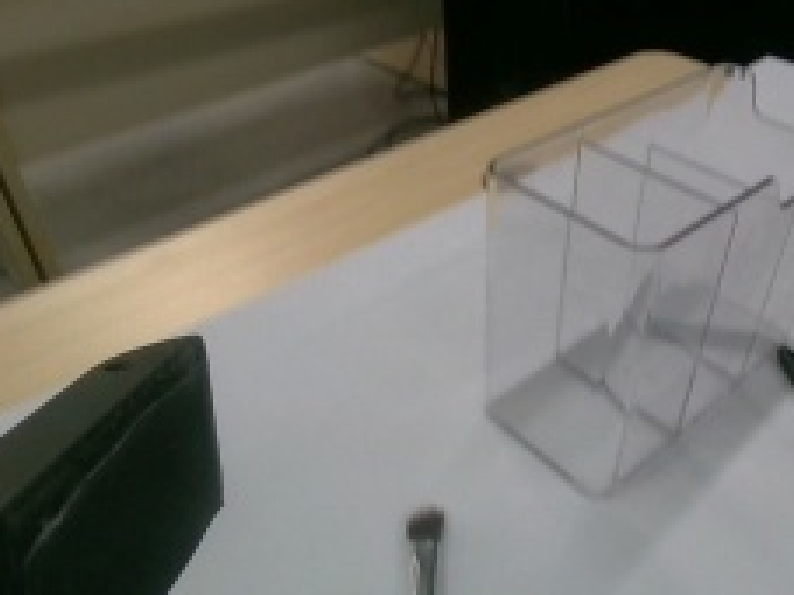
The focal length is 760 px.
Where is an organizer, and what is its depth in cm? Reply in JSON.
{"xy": [662, 208], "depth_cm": 23.4}
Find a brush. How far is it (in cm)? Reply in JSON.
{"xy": [428, 523], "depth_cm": 23.9}
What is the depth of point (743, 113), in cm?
28.3
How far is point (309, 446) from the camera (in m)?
0.27
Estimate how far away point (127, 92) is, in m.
1.31
